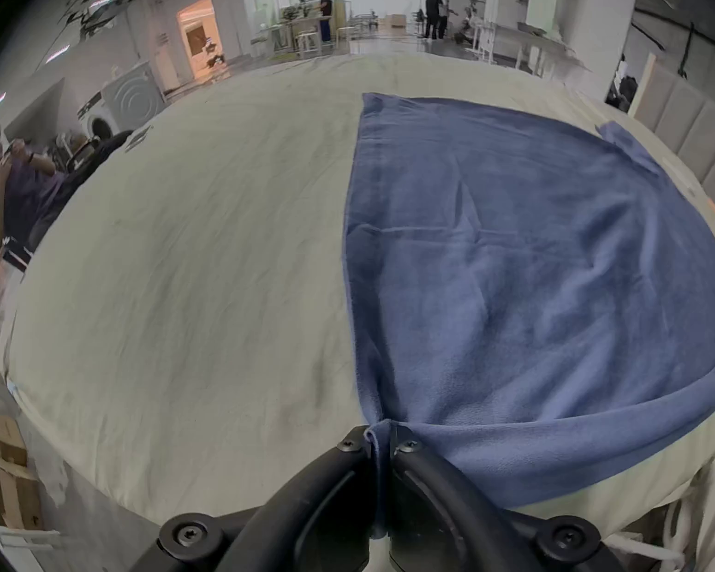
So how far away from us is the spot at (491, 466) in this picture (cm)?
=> 9.6 cm
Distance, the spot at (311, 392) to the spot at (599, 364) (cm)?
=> 17.2 cm
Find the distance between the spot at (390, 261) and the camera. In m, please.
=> 0.164 m
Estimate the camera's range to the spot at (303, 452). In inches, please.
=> 4.3 in
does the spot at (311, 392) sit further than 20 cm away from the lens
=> Nope
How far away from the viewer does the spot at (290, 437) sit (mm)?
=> 113 mm
